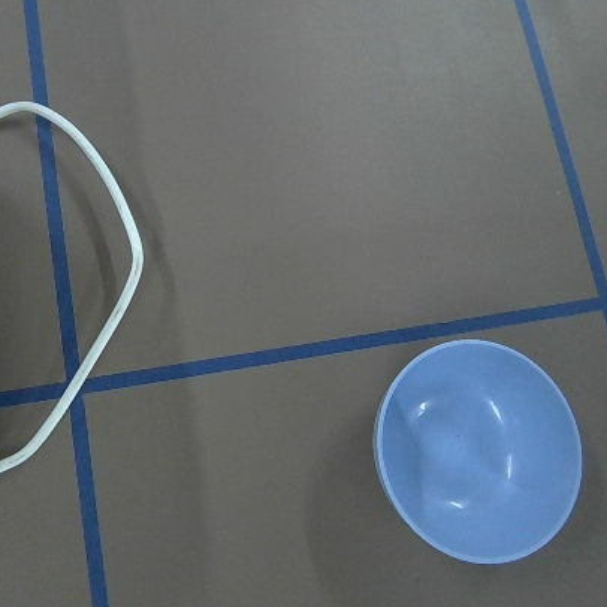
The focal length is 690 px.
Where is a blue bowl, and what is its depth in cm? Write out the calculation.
Location: (476, 428)
Endpoints: (408, 523), (550, 380)
Size in pixels = √((550 - 408)² + (523 - 380)²) = 202 px
Actual size ≈ 13.4 cm
Distance from the camera = focal length × actual size / size in pixels = 690 × 13.4 / 202 = 45.8 cm
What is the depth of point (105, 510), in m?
0.450
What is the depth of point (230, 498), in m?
0.463
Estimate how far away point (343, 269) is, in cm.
51.0
